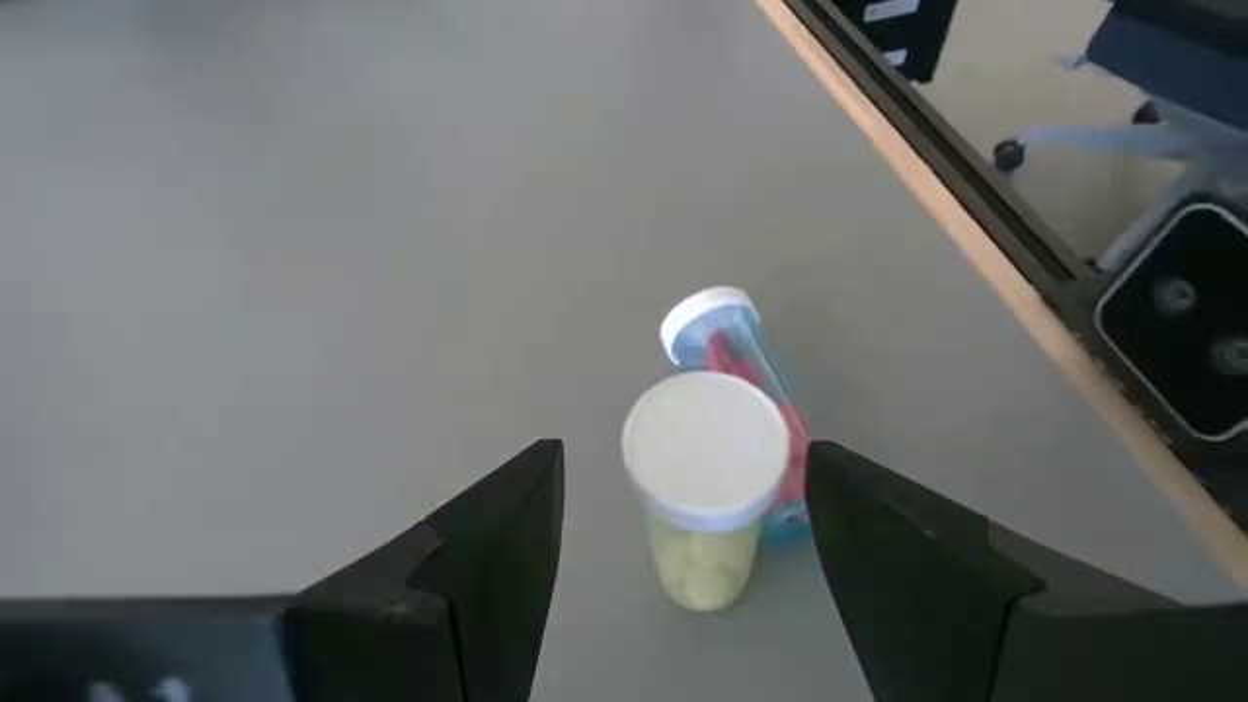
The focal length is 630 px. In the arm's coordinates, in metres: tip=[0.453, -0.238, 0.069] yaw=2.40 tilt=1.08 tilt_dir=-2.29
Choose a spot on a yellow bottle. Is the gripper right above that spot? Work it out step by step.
Yellow bottle: pixel (701, 488)
Going straight down, the gripper lands at: (687, 467)
Offset right in the picture ≈ 0.002 m
Offset up in the picture ≈ -0.009 m
Picture right, in the arm's axes = (cos(yaw), sin(yaw)) = (cos(2.40), sin(2.40)) = (-0.737, 0.675)
Picture up, in the arm's axes = (-sin(yaw), cos(yaw)) = (-0.675, -0.737)
Move = offset right × picture right + offset up × picture up = 0.002 × (-0.737, 0.675) + (-0.009) × (-0.675, -0.737) = (0.005, 0.008) m
Target = tip + move = (0.453, -0.238) + (0.005, 0.008) = (0.458, -0.230) m
Distance to move = √(0.005² + 0.008²) = 0.009 m
Lined up (within 0.02 m)? 0.009 < 0.02, so yes
